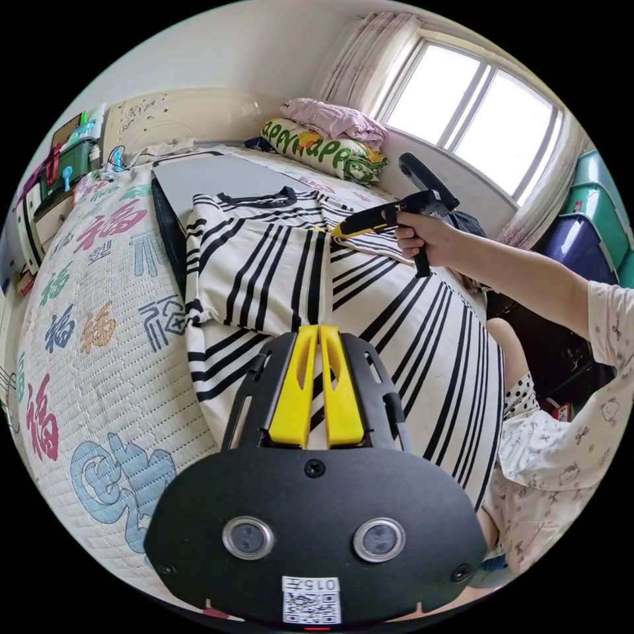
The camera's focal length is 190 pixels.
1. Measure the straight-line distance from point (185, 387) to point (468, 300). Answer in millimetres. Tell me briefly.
Around 861 millimetres, point to point.
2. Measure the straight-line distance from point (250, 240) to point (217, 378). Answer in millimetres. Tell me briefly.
Around 265 millimetres, point to point.
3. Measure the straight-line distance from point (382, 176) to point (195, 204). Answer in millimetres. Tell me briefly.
Around 1964 millimetres, point to point.
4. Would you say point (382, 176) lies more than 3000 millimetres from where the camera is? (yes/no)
no
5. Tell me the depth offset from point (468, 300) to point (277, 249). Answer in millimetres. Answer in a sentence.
I'd say -251 millimetres.
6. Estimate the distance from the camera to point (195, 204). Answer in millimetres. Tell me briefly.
276 millimetres or so.
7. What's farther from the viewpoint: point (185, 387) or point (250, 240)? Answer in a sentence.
My answer is point (250, 240).
